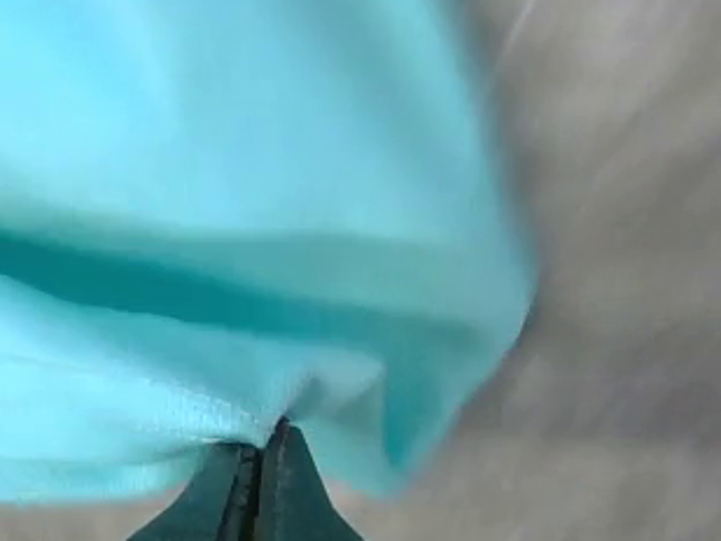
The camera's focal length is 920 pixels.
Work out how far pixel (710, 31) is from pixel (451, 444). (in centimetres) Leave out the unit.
10.0

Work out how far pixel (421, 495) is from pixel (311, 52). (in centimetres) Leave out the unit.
10.2

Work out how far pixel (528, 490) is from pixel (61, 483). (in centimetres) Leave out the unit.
10.5

